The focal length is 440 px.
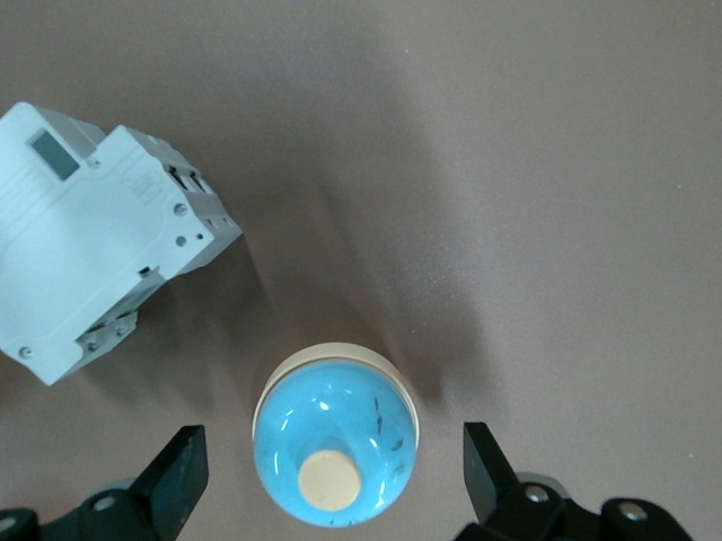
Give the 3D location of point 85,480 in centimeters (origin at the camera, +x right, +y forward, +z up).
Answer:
(-11.4, 17.7, -8.5)

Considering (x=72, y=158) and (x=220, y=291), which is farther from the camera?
(x=220, y=291)

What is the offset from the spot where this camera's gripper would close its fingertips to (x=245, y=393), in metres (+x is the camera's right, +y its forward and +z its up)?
(-0.036, 0.010, 0.011)

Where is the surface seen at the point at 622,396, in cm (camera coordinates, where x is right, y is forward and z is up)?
(10.6, 17.7, -5.1)

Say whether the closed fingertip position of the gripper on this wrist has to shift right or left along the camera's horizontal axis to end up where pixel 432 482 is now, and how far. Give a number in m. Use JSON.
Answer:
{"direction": "right", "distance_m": 0.040}

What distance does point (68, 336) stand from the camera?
13.4 cm

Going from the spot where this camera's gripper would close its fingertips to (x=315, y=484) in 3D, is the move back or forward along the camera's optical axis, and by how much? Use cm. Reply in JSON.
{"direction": "back", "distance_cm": 2.9}

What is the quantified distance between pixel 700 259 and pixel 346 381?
14.6cm

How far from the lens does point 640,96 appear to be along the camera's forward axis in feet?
0.528

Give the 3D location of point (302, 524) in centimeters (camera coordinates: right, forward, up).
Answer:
(-2.6, 18.3, -10.6)

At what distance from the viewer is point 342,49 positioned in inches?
6.16

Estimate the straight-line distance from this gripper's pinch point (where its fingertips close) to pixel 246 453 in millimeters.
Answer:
42

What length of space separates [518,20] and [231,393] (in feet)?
0.582

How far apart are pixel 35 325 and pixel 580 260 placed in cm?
19.0

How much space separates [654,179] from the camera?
0.165 metres

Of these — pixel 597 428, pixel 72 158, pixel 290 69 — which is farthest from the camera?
pixel 597 428

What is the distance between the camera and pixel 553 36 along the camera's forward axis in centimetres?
15.7

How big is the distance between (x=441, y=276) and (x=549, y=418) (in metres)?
0.075

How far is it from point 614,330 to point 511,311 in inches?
1.68

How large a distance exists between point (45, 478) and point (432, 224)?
18.7 centimetres

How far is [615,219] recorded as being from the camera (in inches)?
6.58

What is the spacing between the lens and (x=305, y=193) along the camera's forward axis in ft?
0.536

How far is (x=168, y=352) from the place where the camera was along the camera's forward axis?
0.559ft

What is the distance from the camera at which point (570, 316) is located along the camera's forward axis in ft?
0.564

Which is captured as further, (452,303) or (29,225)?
(452,303)

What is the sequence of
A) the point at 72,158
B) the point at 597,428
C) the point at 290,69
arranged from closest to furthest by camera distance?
1. the point at 72,158
2. the point at 290,69
3. the point at 597,428
